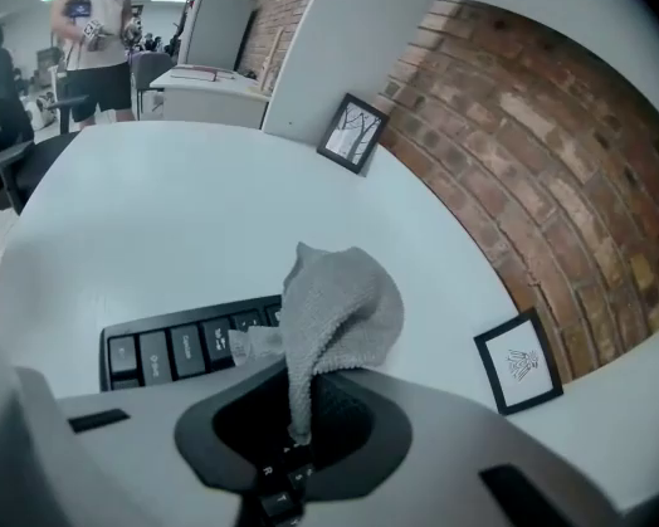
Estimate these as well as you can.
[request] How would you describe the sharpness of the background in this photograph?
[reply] Somewhat soft and blurry.
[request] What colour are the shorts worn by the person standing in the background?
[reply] The shorts are black.
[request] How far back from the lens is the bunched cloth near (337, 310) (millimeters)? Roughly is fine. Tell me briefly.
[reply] Roughly 95 mm.
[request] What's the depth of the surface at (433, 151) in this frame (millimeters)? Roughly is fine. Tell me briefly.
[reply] Close to 388 mm.
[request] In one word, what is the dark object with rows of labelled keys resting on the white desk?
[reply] Keyboard
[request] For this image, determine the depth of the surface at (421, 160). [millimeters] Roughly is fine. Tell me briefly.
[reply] Depth: 414 mm.
